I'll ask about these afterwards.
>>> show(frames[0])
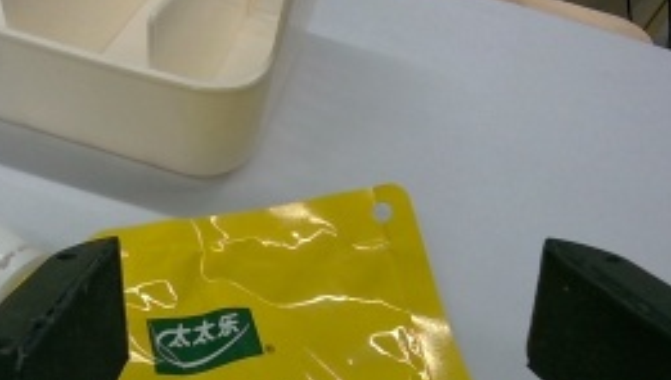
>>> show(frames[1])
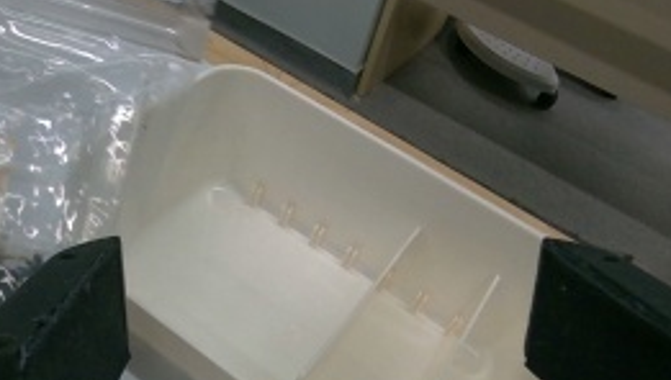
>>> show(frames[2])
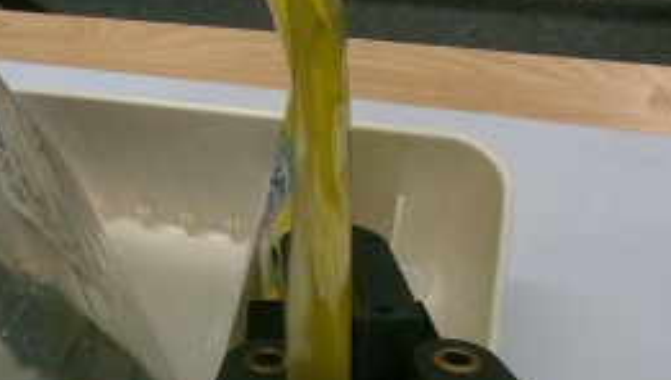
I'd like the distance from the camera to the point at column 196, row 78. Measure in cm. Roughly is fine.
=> Roughly 39 cm from the viewpoint.
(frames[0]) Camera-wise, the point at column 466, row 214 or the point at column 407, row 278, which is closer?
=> That would be the point at column 407, row 278.
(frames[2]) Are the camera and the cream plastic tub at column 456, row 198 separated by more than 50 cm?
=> nope
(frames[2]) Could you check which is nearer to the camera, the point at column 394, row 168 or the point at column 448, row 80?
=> The point at column 394, row 168 sits closer.
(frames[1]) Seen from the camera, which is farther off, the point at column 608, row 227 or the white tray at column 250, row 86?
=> The point at column 608, row 227 is further away.
